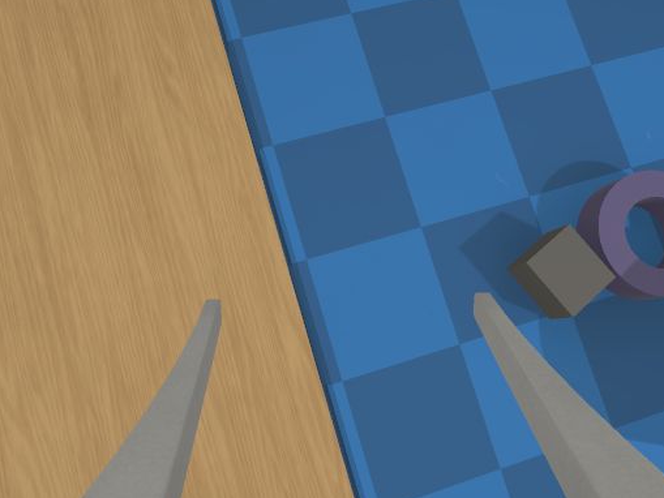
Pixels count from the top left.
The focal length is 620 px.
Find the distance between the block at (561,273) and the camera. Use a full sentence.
The camera is separated from the block at (561,273) by 26.5 cm.

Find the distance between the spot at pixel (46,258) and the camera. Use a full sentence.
The camera is separated from the spot at pixel (46,258) by 84.6 cm.

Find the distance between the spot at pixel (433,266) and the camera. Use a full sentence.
The camera is separated from the spot at pixel (433,266) by 28.0 cm.

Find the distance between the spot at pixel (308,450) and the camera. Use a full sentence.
The camera is separated from the spot at pixel (308,450) by 85.3 cm.

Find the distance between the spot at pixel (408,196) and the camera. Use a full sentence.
The camera is separated from the spot at pixel (408,196) by 28.4 cm.

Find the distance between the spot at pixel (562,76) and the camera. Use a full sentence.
The camera is separated from the spot at pixel (562,76) by 30.3 cm.

